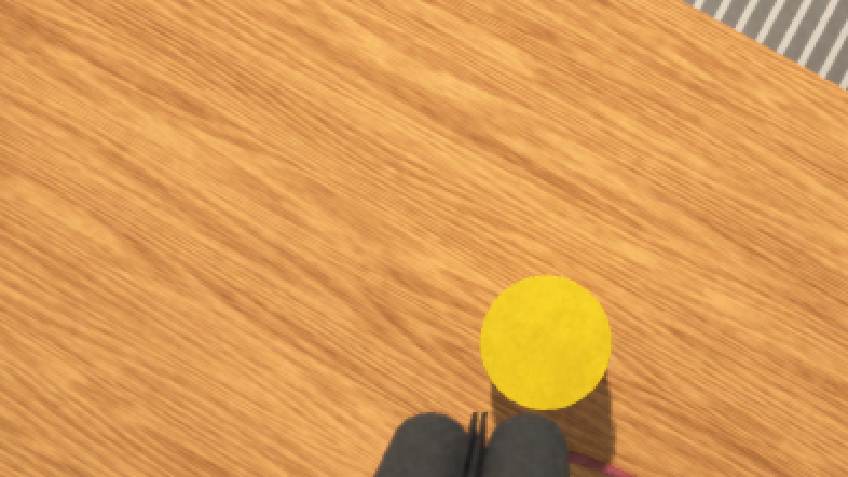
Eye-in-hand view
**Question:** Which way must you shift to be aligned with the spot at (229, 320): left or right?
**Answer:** left

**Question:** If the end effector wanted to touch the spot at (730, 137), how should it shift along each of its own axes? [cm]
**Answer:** 10.5 centimetres right, 3.3 centimetres up, 36.5 centimetres forward

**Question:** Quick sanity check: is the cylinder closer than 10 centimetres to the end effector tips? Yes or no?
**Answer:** no

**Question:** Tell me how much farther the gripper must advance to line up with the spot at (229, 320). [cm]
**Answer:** ~34.3 centimetres

